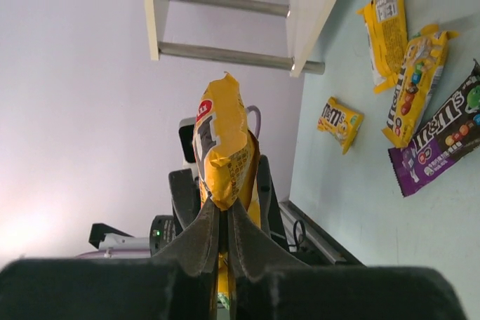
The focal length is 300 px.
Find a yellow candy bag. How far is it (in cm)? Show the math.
Pixel: (426, 55)
Edge pixels: (391, 141), (436, 31)
Apparent span = √((436 − 391)² + (141 − 31)²) = 119 px
Real span ≈ 12.0 cm
Distance = focal length × real span ÷ apparent span = 300 × 12.0 ÷ 119 = 30.3 cm
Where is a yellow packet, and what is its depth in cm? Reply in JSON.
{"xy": [341, 121], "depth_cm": 48.8}
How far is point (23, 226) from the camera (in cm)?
80.6
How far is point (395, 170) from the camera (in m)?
0.347
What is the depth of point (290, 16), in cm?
66.8
